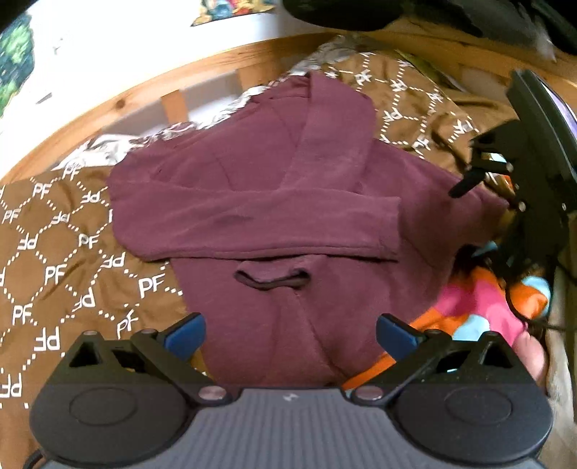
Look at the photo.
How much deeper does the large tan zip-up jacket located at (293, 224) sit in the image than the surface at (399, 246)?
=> I can't find the large tan zip-up jacket in this picture.
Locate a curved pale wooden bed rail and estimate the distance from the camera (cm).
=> (149, 99), 43.1 centimeters
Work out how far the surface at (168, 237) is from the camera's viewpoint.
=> About 28.7 centimeters from the camera.
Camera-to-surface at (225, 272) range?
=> It's roughly 25.7 centimeters from the lens.
